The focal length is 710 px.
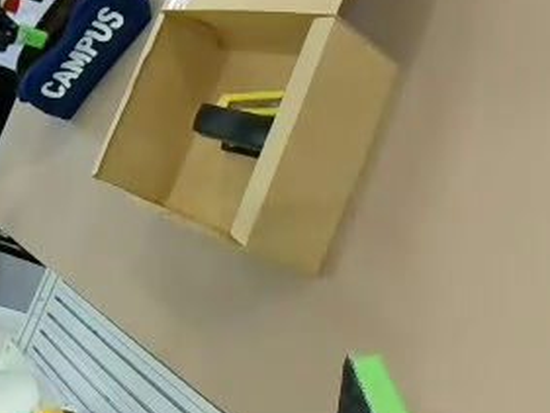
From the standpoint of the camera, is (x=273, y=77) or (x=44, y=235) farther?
(x=44, y=235)

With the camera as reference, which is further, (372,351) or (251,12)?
(251,12)

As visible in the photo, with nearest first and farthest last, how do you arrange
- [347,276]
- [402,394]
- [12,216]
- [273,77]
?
[402,394] → [347,276] → [273,77] → [12,216]

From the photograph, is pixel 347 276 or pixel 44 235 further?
pixel 44 235

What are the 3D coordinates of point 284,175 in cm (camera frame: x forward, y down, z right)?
(50.8, -2.2, 0.7)

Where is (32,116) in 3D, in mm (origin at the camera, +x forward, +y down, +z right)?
(1017, -136, -363)

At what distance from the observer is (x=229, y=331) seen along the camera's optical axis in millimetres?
600

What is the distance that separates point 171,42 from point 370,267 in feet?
1.029

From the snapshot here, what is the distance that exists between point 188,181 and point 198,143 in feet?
0.133

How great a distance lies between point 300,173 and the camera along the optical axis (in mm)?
518

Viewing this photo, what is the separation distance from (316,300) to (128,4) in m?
0.473

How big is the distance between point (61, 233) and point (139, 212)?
154 millimetres

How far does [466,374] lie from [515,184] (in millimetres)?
128

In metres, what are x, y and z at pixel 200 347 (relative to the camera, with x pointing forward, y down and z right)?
(0.618, 0.125, -0.064)

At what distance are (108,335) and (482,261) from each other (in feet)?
2.032

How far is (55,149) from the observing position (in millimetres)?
926

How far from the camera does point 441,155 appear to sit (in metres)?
0.510

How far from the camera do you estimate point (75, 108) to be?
905 mm

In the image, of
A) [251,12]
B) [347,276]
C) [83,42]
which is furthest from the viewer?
[83,42]

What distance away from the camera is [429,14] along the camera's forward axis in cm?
55.6

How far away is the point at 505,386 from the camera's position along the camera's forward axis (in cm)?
42.3

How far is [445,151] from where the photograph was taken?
509mm

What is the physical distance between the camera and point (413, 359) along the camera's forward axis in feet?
1.557
